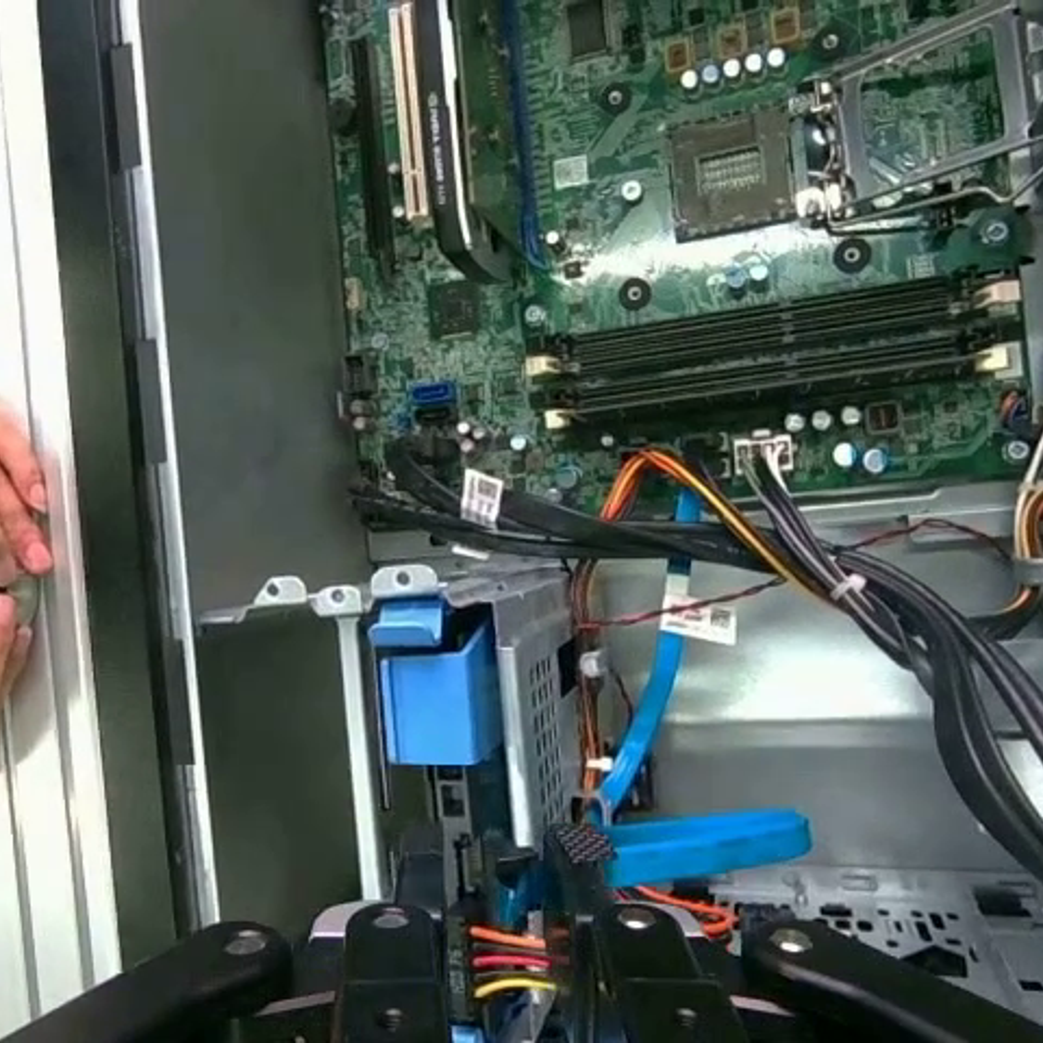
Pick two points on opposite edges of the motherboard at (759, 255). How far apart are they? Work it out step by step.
Actual size ≈ 25.0 cm
Edge pixels: (344, 255), (1028, 255)
Size in the image = 1028 - 344 = 684 px
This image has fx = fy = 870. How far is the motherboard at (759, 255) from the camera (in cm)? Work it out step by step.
Distance from the camera = focal length · actual size / size in the image = 870 · 25.0 / 684 = 31.8 cm
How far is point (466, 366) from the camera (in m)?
0.346
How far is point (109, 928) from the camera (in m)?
0.442
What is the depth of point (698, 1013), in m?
0.088
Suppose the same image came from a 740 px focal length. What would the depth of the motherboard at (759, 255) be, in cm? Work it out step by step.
Distance from the camera = focal length · actual size / size in the image = 740 · 25.0 / 684 = 27.0 cm
